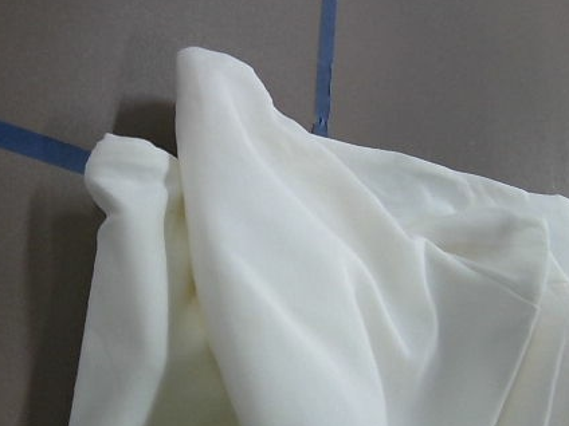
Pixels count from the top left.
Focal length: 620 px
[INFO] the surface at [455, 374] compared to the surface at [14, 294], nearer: the surface at [14, 294]
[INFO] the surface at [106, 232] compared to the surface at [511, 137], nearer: the surface at [106, 232]
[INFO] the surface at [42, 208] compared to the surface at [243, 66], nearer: the surface at [42, 208]
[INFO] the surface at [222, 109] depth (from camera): 24.8cm
